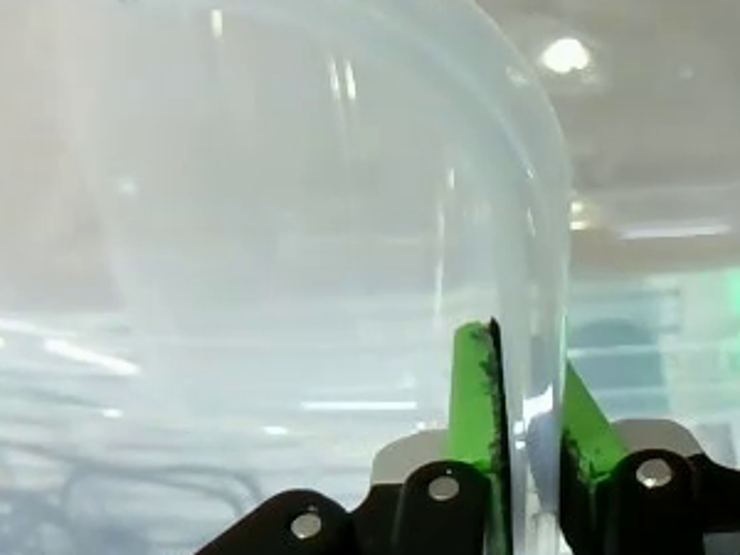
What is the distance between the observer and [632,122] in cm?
36.2

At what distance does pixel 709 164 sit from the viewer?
1.210 feet

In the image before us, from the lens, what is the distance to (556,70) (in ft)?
1.159

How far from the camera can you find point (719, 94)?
350mm

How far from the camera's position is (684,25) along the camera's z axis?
0.335 meters

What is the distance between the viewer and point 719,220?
383 millimetres

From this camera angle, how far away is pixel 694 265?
0.397 metres
